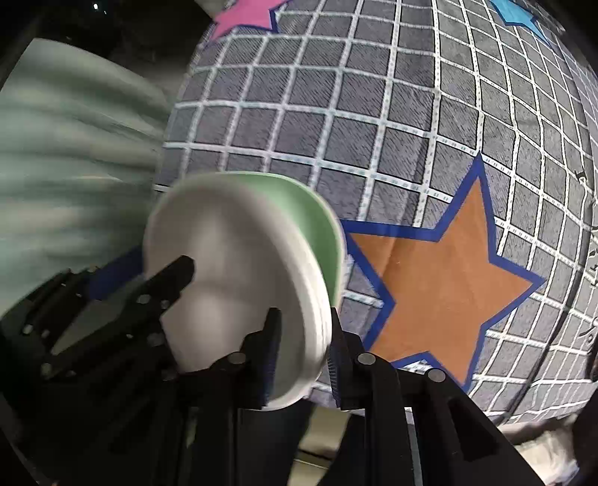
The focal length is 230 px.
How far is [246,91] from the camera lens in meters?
0.161

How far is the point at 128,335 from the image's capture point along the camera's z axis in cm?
7.0

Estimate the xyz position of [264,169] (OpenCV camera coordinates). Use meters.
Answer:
(-0.027, -0.065, 0.169)

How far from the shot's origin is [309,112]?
0.153 meters

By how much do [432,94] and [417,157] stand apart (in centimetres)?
6.1

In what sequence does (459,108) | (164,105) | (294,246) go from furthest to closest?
1. (164,105)
2. (459,108)
3. (294,246)

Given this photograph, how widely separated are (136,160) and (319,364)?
447 mm

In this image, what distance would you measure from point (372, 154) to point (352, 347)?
12.7 cm

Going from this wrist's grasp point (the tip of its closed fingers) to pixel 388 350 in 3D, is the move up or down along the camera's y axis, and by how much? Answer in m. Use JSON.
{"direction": "down", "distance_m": 0.039}

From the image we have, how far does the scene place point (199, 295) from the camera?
146mm

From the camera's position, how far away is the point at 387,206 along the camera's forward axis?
0.149 m

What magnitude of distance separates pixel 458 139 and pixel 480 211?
56 millimetres

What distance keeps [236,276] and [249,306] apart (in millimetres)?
21

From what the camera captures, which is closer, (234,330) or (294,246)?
(294,246)

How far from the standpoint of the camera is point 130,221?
36.6 centimetres

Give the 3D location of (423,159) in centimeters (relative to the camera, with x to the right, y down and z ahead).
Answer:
(8.8, -6.8, 13.7)

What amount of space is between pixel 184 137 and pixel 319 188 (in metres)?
0.140

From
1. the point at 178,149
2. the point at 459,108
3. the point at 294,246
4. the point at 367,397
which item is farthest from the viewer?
the point at 178,149

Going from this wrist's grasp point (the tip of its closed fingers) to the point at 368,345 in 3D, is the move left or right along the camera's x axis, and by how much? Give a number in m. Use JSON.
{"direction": "right", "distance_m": 0.052}

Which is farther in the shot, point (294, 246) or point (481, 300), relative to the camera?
point (481, 300)

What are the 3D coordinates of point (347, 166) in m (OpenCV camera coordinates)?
(0.034, -0.062, 0.153)

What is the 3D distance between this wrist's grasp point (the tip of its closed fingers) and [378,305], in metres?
0.064

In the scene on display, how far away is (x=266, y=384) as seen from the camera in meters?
0.069

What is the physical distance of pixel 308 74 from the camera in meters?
0.148

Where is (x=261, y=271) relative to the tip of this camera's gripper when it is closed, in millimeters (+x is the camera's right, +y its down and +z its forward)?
(-24, -26, 10)

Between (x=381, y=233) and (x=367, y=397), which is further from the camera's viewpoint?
(x=381, y=233)

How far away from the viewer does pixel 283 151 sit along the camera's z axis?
0.163m
